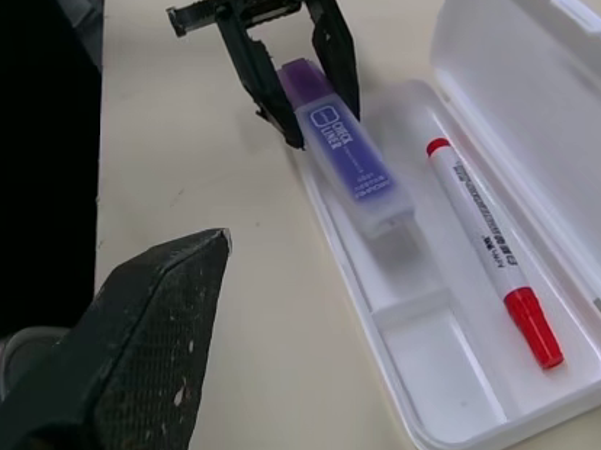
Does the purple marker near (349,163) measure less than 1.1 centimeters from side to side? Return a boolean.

false

